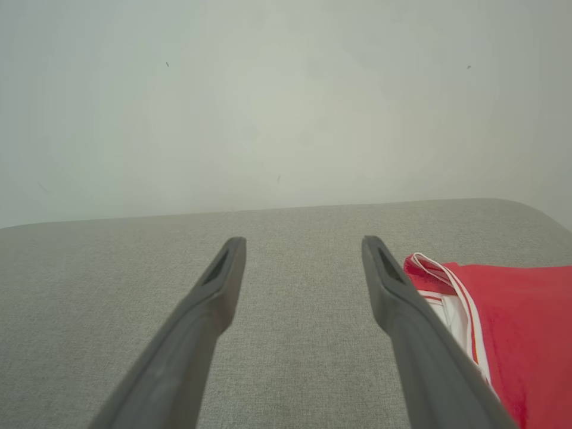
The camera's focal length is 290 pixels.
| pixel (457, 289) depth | 24.1 centimeters |
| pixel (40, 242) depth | 47.9 centimeters |
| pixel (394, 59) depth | 49.9 centimeters |
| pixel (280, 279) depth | 32.1 centimeters |
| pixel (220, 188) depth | 65.5 centimeters |
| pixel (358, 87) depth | 52.7 centimeters |
